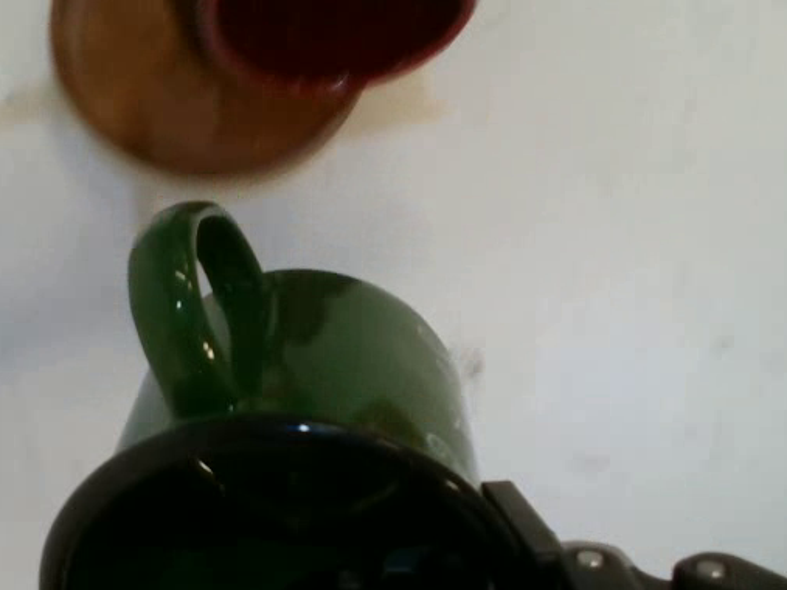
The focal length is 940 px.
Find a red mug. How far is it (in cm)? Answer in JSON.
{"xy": [337, 34], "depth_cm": 37.9}
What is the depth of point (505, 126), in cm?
40.9
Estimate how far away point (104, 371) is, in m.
0.421
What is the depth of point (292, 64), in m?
0.374
